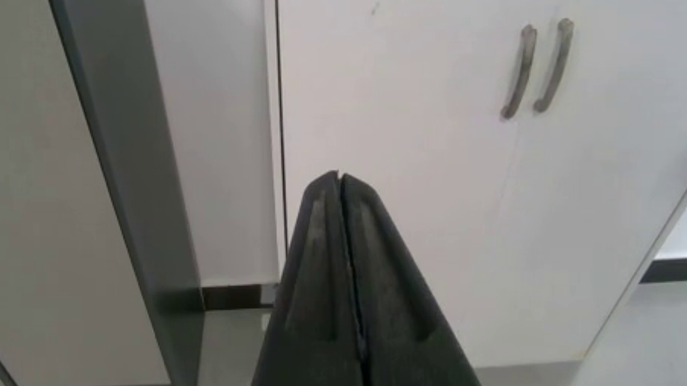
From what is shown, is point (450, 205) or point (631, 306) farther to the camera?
point (631, 306)

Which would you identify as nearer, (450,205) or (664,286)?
(450,205)

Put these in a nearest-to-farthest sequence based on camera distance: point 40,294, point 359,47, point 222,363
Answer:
point 359,47, point 40,294, point 222,363

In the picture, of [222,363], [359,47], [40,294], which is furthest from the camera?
[222,363]

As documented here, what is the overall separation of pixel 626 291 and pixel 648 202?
0.16 m

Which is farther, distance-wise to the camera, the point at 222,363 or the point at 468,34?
the point at 222,363

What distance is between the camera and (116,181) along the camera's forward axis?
0.51 m

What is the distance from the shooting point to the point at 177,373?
0.74 metres

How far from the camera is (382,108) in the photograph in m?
0.50

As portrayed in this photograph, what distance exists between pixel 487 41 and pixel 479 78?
0.04 meters

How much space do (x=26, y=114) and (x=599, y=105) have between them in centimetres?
57.3

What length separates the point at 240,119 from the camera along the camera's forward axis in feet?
2.55

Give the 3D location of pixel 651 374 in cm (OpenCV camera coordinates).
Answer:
(57.7, 34.3, 96.9)

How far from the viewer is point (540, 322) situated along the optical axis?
0.76 meters

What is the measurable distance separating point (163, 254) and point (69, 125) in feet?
0.92

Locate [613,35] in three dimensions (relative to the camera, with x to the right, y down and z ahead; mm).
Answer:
(253, -148, 496)

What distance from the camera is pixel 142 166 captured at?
0.61m

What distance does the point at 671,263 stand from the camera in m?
1.14

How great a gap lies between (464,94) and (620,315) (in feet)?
2.56

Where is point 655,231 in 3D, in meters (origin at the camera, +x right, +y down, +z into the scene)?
(0.399, 0.051, 0.669)

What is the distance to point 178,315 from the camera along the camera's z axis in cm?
77.5

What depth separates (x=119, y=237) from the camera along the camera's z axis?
0.55 metres

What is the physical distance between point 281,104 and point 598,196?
0.40m
